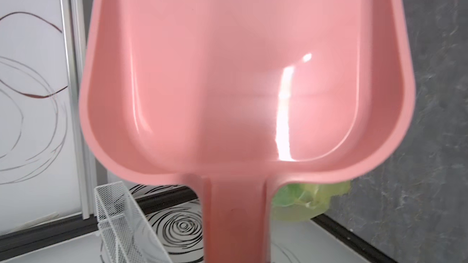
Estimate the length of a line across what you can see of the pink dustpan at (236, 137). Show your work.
Actual size ≈ 12.1 cm
Edge pixels: (86, 140), (403, 135)
Size in the image = √((403 - 86)² + (140 - 135)²) = 317 px
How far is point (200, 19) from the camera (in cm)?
13.1
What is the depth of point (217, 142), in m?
0.13
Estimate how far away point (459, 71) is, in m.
0.34
